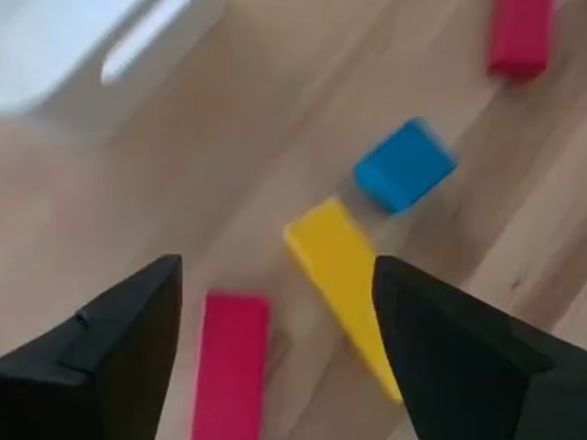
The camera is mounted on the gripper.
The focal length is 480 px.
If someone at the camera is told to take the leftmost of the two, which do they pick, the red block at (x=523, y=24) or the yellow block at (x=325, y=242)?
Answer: The yellow block.
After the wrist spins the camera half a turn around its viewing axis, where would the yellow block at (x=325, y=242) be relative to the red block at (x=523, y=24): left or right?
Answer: Right.
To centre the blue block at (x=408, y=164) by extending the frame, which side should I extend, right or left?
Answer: Right.
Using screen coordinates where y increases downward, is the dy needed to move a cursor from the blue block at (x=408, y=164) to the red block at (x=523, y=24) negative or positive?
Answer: Negative.
